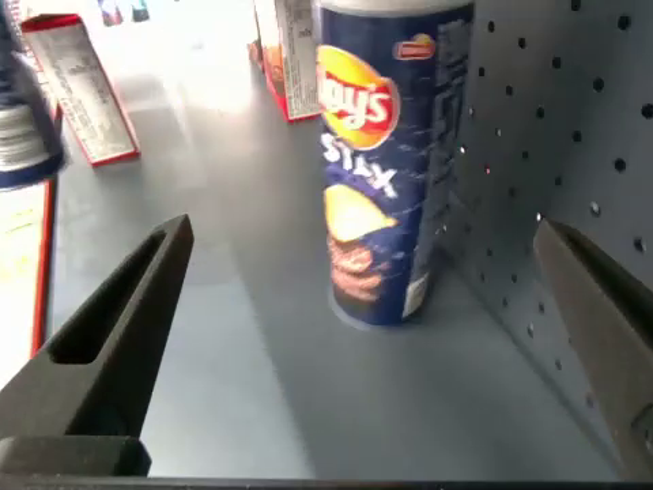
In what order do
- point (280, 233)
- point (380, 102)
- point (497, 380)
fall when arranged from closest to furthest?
point (380, 102) < point (497, 380) < point (280, 233)

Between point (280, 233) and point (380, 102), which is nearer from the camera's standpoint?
point (380, 102)

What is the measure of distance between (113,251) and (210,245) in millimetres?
74

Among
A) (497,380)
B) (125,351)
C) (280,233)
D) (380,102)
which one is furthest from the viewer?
(280,233)

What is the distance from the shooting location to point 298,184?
40.0cm

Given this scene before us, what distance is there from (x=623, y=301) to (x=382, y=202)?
0.132 metres

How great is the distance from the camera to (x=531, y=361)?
0.859ft

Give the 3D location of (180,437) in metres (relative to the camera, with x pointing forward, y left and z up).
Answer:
(0.248, 0.081, -0.107)

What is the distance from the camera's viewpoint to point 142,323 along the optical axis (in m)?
0.092

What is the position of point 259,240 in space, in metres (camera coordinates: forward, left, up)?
(0.351, 0.053, 0.004)

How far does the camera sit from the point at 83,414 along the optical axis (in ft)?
0.227

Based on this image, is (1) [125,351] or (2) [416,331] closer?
(1) [125,351]

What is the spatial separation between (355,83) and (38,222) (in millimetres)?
330

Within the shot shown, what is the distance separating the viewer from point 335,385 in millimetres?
262

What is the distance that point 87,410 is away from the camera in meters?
0.070

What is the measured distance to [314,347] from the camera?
281 mm

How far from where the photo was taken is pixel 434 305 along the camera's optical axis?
0.298m

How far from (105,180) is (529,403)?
1.283ft

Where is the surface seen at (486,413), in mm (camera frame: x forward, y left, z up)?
(243, -89, -93)

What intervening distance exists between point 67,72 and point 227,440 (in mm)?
334

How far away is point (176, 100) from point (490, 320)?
43.4 centimetres

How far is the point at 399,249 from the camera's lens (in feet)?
0.772
